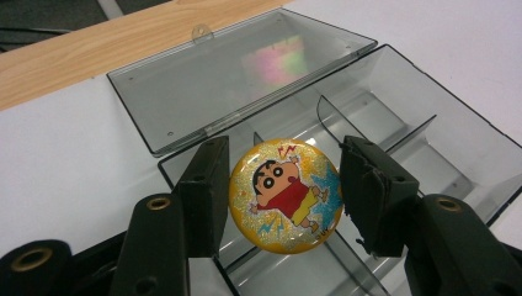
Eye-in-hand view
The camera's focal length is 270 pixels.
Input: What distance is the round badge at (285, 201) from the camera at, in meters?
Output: 0.089 m
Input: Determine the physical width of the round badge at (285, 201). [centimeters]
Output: 3.7 cm
